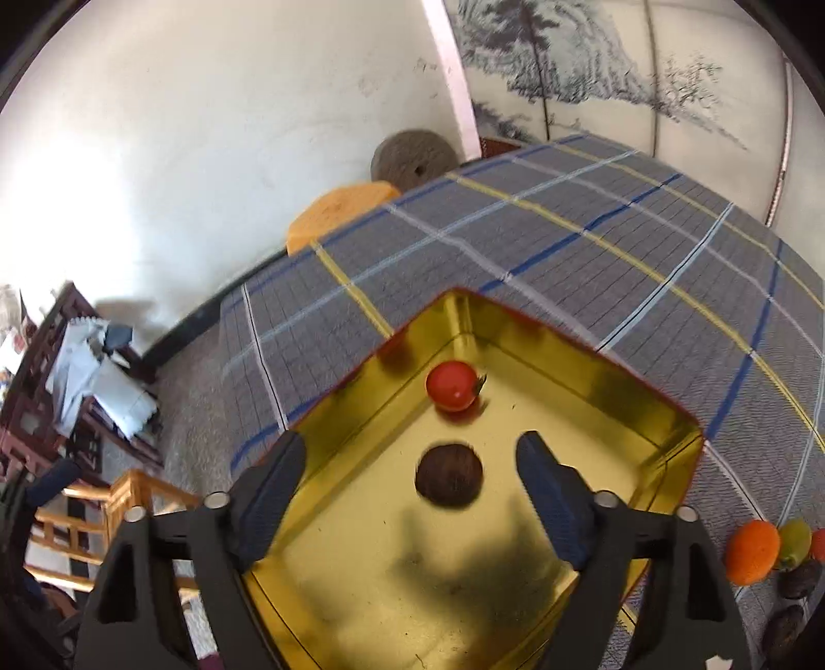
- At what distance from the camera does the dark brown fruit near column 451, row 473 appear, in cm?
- 15.3 cm
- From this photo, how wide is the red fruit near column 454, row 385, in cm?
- 3.1 cm
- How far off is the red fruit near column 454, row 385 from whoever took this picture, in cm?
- 18.0 cm
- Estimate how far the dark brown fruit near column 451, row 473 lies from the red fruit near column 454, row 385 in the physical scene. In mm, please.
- 51 mm
